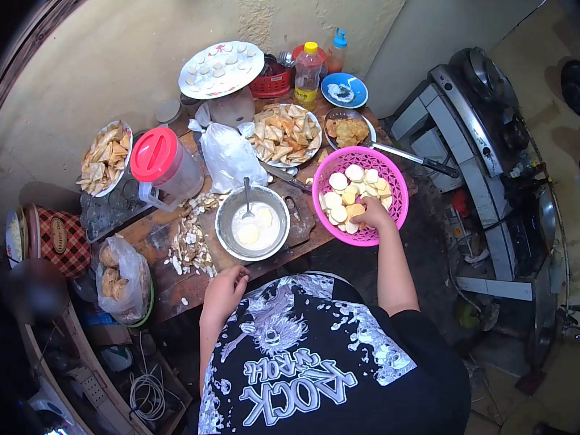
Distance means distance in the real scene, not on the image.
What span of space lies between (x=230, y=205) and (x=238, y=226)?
63 mm

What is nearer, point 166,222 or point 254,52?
point 254,52

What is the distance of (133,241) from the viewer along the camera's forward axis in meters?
0.611

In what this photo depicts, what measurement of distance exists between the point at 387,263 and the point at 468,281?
61.42 inches

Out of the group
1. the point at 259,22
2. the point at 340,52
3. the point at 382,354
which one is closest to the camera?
the point at 382,354

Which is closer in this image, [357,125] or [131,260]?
[131,260]

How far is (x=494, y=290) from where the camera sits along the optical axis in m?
1.024

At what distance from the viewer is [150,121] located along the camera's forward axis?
0.631 m

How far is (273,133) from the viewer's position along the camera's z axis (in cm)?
57.7

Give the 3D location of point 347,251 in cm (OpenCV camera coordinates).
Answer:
(36.4, 21.4, 137.5)

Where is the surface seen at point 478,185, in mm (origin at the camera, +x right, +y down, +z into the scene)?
(1065, -190, 927)

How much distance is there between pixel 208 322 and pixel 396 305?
358mm

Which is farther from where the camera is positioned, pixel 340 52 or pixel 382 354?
pixel 340 52

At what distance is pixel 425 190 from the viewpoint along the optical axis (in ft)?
4.722

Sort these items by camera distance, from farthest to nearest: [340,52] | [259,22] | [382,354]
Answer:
[340,52]
[259,22]
[382,354]

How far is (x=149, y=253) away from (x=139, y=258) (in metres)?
0.134

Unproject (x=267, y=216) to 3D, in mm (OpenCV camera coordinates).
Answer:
(-60, -2, 592)

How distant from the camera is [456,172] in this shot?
50.0cm

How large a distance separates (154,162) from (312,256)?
1.114 metres

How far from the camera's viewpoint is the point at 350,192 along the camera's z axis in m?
0.615

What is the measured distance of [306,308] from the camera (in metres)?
0.311

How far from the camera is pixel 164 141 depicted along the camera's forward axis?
41.7 centimetres

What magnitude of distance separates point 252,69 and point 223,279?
47.7 centimetres
